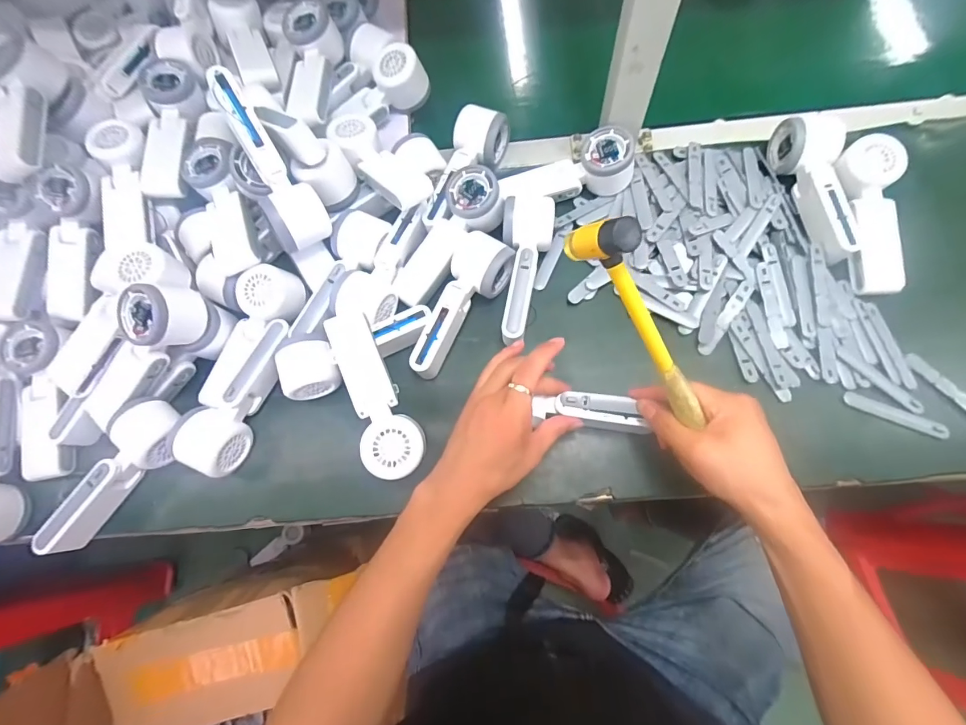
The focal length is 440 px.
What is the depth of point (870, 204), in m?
0.45
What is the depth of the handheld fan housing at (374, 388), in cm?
42.9
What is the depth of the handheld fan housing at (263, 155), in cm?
44.4
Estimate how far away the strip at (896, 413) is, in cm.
43.2
